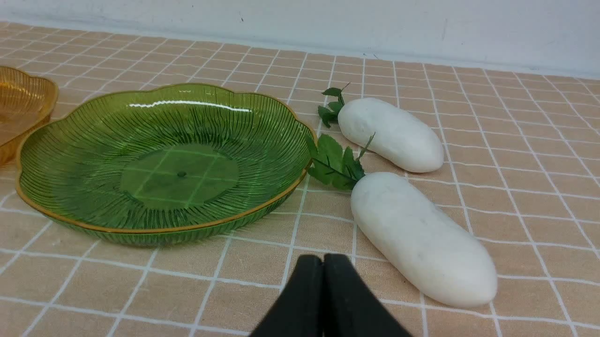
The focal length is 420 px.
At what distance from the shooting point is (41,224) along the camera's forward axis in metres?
0.330

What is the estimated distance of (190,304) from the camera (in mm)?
279

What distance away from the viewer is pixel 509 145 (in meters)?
0.488

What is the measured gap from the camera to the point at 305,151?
0.383 meters

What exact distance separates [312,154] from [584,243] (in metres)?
0.239

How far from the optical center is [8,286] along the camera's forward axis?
27.9 cm

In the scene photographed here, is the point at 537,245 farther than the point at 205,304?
Yes

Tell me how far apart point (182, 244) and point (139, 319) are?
2.63 inches

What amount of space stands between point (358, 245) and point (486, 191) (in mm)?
157

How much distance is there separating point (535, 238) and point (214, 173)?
28.8 cm

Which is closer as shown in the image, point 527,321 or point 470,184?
point 527,321

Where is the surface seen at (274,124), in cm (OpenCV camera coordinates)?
(-3.5, -5.3, 43.4)

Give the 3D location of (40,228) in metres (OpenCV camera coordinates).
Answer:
(-0.205, 0.040, 0.326)

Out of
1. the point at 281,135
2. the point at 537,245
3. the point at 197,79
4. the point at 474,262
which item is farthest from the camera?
the point at 197,79

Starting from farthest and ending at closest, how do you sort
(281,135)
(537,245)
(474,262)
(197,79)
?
1. (197,79)
2. (281,135)
3. (537,245)
4. (474,262)

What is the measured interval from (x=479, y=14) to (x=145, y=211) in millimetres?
589

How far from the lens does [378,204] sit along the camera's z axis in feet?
1.021

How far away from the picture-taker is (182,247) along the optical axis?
0.318m

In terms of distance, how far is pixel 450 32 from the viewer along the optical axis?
69.4 cm

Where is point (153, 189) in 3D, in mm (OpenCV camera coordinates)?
(-137, 12, 376)

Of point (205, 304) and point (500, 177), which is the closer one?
point (205, 304)

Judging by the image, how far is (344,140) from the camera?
0.472m

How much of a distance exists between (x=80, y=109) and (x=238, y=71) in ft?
0.845
